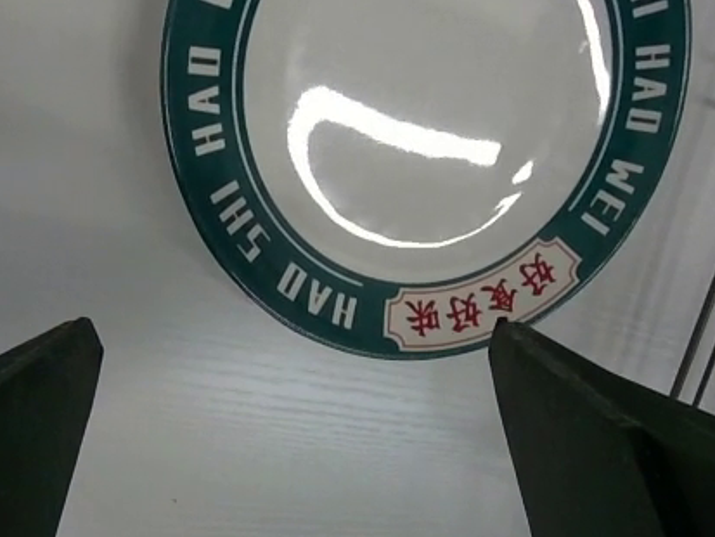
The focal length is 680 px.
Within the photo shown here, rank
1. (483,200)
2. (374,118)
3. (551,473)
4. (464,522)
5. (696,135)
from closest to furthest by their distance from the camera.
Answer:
(551,473) → (374,118) → (483,200) → (696,135) → (464,522)

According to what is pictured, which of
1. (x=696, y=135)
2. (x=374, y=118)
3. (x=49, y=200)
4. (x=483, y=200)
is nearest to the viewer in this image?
(x=49, y=200)

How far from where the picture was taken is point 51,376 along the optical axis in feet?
0.392

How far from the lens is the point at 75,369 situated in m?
0.131

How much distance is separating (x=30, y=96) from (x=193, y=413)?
0.114m

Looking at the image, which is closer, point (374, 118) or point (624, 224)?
point (374, 118)

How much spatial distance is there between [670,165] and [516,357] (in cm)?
17.5

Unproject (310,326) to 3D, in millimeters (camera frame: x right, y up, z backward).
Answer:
(-16, -19, -222)

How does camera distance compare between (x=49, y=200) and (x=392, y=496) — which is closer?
(x=49, y=200)

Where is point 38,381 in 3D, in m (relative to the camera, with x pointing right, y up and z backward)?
(-0.055, -0.020, -0.114)

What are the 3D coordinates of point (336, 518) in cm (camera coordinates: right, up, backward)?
(-0.8, -9.8, -26.7)

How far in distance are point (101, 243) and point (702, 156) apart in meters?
0.228

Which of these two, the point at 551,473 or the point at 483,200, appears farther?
the point at 483,200

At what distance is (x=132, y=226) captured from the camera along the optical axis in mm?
203

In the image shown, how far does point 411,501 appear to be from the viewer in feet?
0.910

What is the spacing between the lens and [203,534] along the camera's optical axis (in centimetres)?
24.8

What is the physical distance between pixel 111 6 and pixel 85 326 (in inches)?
3.71

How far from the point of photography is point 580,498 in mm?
100

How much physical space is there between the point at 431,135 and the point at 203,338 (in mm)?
101

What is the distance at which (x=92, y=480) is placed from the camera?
225 mm

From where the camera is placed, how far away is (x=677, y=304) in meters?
0.293

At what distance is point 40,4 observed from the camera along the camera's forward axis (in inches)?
6.88

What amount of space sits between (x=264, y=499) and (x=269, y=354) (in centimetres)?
6.0
